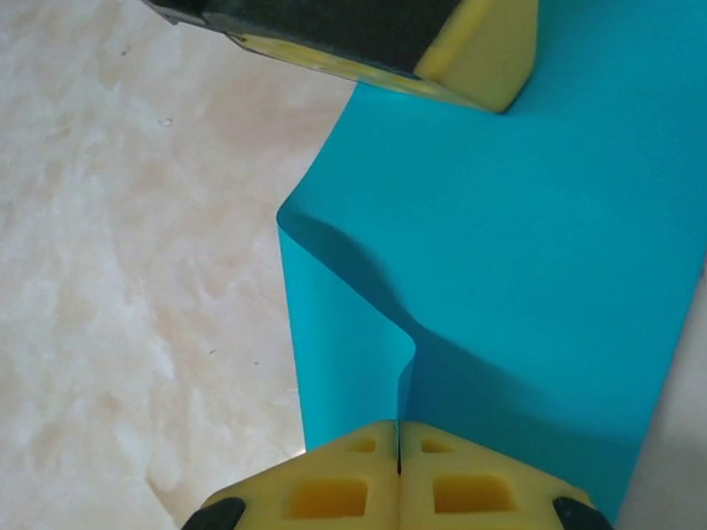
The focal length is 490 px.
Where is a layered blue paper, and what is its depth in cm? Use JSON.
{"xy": [493, 271], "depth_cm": 10.7}
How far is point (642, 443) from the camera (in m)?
0.087
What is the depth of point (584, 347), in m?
0.095
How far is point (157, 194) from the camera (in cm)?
16.7
